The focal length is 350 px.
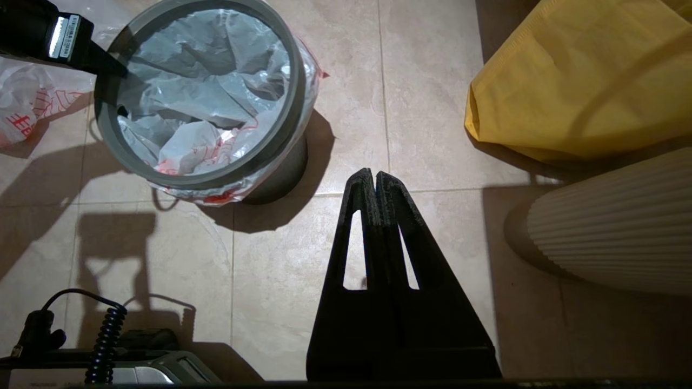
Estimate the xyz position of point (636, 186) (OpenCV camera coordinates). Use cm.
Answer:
(32.6, -0.7, 38.0)

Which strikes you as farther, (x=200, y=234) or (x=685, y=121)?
(x=200, y=234)

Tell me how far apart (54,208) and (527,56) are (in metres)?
0.89

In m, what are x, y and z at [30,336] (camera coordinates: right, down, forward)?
(-0.387, 0.178, 0.418)

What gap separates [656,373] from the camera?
1.989 ft

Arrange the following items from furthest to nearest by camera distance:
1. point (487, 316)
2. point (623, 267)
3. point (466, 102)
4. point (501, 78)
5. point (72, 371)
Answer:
point (466, 102)
point (487, 316)
point (501, 78)
point (623, 267)
point (72, 371)

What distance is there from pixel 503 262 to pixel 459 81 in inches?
14.69

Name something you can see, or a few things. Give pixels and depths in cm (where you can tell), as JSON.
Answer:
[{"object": "black bin", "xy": [281, 169]}, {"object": "new bag", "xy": [205, 107], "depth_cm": 53.5}, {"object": "bulgy full trash bag", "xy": [21, 107], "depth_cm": 64.6}, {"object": "yellow fabric bag", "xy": [573, 81], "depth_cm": 46.9}]

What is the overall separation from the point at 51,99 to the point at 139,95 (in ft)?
1.25

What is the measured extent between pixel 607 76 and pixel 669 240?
210 mm

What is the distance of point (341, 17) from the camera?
0.74 meters

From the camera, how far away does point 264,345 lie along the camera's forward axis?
625 mm

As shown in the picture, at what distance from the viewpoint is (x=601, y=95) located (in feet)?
1.48

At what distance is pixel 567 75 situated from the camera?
0.47 metres

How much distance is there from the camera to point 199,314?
63.6 centimetres

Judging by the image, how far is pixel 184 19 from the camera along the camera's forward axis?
45.9 centimetres

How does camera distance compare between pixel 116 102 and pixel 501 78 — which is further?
pixel 501 78

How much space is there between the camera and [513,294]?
638mm
